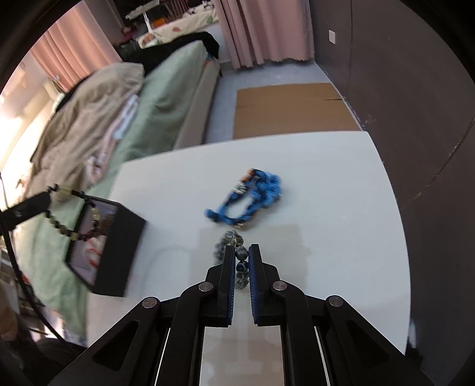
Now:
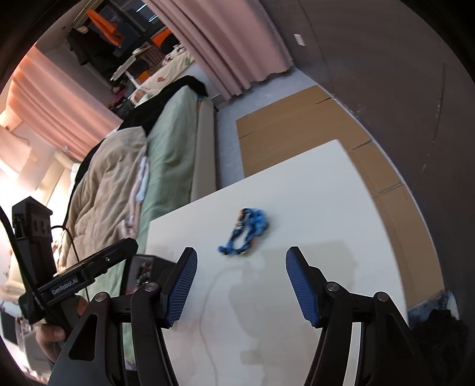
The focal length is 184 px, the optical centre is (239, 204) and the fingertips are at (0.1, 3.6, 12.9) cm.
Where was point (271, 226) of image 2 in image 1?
[284, 200]
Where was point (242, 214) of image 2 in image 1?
[249, 175]
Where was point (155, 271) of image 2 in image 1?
[115, 223]
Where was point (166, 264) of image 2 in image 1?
[131, 217]
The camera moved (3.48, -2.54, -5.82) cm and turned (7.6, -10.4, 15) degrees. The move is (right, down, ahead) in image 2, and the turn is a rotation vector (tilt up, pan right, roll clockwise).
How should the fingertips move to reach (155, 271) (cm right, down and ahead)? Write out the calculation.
In image 1: (115, 223)
Lens distortion: too large to triangulate
Depth by eye ≈ 25.8 cm
Right of the camera ≈ -13.6 cm
Down from the camera ≈ 10.8 cm
From the fingertips = (right, down, depth) - fingertips = (-13.6, 10.8, 25.8) - (0.1, 3.6, 12.9) = (-13.7, 7.2, 12.9) cm
Between the fingers? no
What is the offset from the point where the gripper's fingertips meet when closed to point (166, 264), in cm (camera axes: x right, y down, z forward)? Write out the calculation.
In image 1: (131, 217)
Lens distortion: too large to triangulate
Depth by eye ≈ 28.2 cm
Right of the camera ≈ -12.4 cm
Down from the camera ≈ 10.2 cm
From the fingertips = (right, down, depth) - fingertips = (-12.4, 10.2, 28.2) - (0.1, 3.6, 12.9) = (-12.5, 6.6, 15.3) cm
Between the fingers? no
